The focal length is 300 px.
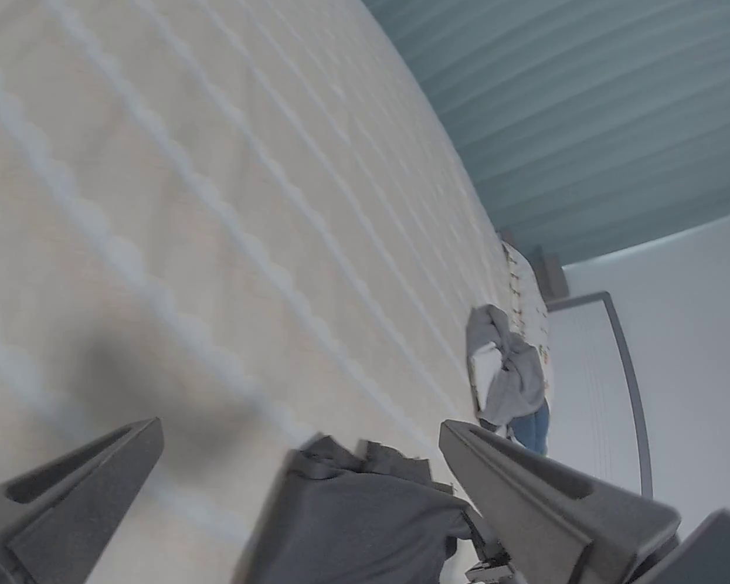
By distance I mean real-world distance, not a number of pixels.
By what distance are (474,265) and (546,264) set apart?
4.014 feet

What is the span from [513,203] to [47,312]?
1841 mm

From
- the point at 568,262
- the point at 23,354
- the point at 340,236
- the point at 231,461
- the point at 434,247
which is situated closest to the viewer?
the point at 23,354

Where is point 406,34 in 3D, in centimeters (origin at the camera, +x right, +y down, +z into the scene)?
(24.1, -113.4, 111.9)

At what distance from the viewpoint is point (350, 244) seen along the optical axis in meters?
0.317

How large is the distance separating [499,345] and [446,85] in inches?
48.60

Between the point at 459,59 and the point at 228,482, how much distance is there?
5.273 ft

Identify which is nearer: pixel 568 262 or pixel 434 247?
pixel 434 247

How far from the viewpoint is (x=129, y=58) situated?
0.140 metres

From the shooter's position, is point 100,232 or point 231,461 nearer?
point 100,232

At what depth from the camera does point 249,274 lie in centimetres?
20.0

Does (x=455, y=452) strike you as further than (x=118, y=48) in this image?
No

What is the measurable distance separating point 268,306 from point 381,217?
0.232m

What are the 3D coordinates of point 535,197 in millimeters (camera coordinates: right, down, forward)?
(925, -485, 1535)

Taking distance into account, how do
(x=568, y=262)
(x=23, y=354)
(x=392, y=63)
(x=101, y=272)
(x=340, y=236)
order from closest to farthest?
(x=23, y=354)
(x=101, y=272)
(x=340, y=236)
(x=392, y=63)
(x=568, y=262)

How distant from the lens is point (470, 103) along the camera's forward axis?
4.218 ft

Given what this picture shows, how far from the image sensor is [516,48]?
1063 mm

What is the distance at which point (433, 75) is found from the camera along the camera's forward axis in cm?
122.9

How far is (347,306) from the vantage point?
0.287 meters

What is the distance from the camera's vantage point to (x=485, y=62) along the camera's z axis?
1.140 m

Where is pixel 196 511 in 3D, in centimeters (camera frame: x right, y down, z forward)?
(-8.7, 12.5, 13.0)

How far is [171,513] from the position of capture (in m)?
0.118

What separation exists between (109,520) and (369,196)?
382 millimetres
